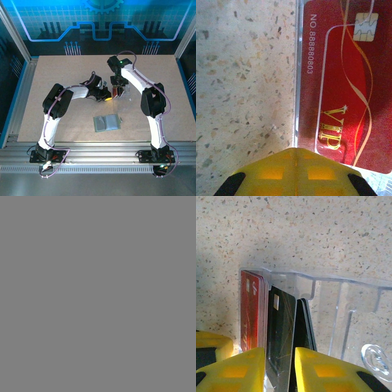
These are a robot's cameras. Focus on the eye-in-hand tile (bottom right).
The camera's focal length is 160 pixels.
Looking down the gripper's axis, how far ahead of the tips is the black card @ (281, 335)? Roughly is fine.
1 in.

